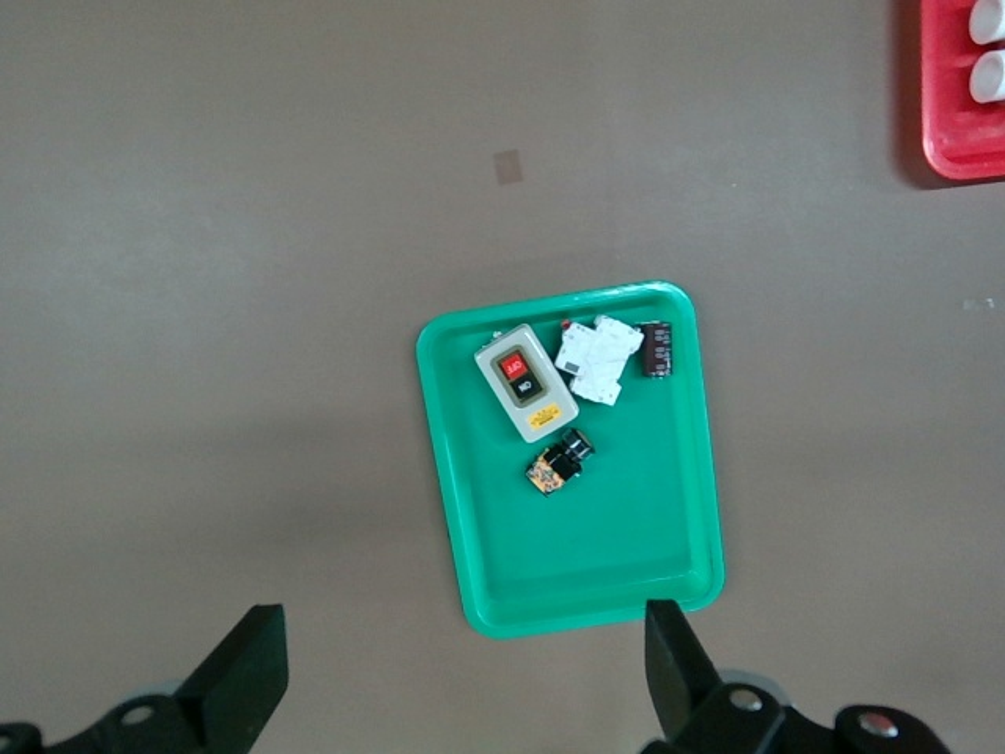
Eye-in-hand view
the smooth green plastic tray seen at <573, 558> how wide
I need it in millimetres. About 264mm across.
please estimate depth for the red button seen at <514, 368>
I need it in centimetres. I'd estimate 54.8cm.
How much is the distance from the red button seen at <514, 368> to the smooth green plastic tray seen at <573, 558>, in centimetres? It comes to 21.8cm.
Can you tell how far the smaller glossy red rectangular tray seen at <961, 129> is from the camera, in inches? It's 22.0in away.
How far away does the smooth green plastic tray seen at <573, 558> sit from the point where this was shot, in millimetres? I'd say 626mm.
